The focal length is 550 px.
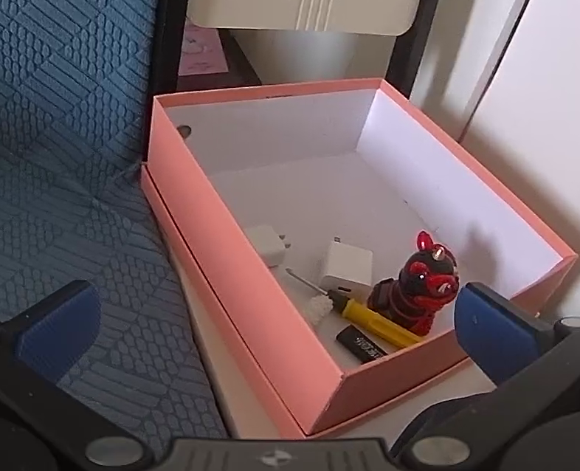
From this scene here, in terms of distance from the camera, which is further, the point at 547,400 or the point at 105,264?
the point at 105,264

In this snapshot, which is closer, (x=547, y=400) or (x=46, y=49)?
(x=547, y=400)

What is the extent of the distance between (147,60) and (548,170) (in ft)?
1.612

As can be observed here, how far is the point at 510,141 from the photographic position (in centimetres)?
67.2

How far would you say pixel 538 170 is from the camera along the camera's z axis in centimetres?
63.9

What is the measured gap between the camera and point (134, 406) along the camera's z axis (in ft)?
1.314

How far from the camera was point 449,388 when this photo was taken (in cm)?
48.3

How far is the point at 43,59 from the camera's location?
512mm

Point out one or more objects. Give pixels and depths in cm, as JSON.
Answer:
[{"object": "yellow-handled screwdriver", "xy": [370, 318], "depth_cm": 51.7}, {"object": "open pink box", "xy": [398, 378], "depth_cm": 40.0}, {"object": "blue textured cushion", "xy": [0, 12], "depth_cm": 46.0}]

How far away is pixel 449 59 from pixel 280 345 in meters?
0.543

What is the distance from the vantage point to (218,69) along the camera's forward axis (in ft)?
3.978

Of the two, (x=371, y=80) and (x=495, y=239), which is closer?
(x=495, y=239)

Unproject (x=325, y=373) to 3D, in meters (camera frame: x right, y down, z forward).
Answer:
(0.022, 0.087, 0.336)

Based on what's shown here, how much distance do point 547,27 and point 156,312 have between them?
0.551 m

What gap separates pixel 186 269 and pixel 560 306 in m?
0.453

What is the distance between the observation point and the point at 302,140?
68.6 cm

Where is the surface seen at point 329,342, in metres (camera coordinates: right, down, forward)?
(0.036, 0.100, 0.501)

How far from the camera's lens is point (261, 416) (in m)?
0.412
